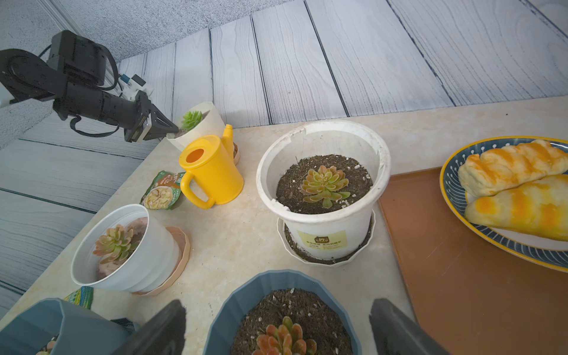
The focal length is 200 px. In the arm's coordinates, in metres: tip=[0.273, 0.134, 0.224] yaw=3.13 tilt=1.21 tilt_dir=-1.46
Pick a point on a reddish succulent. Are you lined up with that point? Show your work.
Reddish succulent: at (285, 338)
Where the gripper would land if lowered straight down: (319, 340)
Gap right in the image ≈ -0.029 m
Gap up in the image ≈ 0.001 m
Image right, in the arm's axes = (cos(yaw), sin(yaw)) = (cos(3.13), sin(3.13)) = (-1.000, 0.012)
Image up, in the arm's axes = (-sin(yaw), cos(yaw)) = (-0.012, -1.000)
Move = gap right · image right + gap up · image up = -0.029 · (-1.000, 0.012) + 0.001 · (-0.012, -1.000) = (0.029, -0.001) m
Target = tip + move = (0.273, 0.134) + (0.029, -0.001) = (0.302, 0.133) m
Length of the move = √(0.029² + (-0.001)²) = 0.029 m
Lined up (within 0.02 m)? 0.029 ≥ 0.02, so no
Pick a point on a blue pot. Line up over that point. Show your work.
Blue pot: at (246, 301)
Where the gripper would land if lowered straight down: (319, 340)
Gap right in the image ≈ -0.073 m
Gap up in the image ≈ 0.032 m
Image right, in the arm's axes = (cos(yaw), sin(yaw)) = (cos(3.13), sin(3.13)) = (-1.000, 0.012)
Image up, in the arm's axes = (-sin(yaw), cos(yaw)) = (-0.012, -1.000)
Move = gap right · image right + gap up · image up = -0.073 · (-1.000, 0.012) + 0.032 · (-0.012, -1.000) = (0.073, -0.033) m
Target = tip + move = (0.273, 0.134) + (0.073, -0.033) = (0.346, 0.101) m
Length of the move = √(0.073² + (-0.033)²) = 0.080 m
Lined up already (within 0.02 m)? 0.080 ≥ 0.02, so no
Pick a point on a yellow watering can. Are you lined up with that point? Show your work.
Yellow watering can: at (211, 175)
Where the gripper would land if lowered straight down: (319, 340)
Gap right in the image ≈ -0.183 m
Gap up in the image ≈ 0.252 m
Image right, in the arm's axes = (cos(yaw), sin(yaw)) = (cos(3.13), sin(3.13)) = (-1.000, 0.012)
Image up, in the arm's axes = (-sin(yaw), cos(yaw)) = (-0.012, -1.000)
Move = gap right · image right + gap up · image up = -0.183 · (-1.000, 0.012) + 0.252 · (-0.012, -1.000) = (0.180, -0.254) m
Target = tip + move = (0.273, 0.134) + (0.180, -0.254) = (0.453, -0.120) m
Length of the move = √(0.180² + (-0.254)²) = 0.311 m
Lined up (within 0.02 m)? 0.311 ≥ 0.02, so no
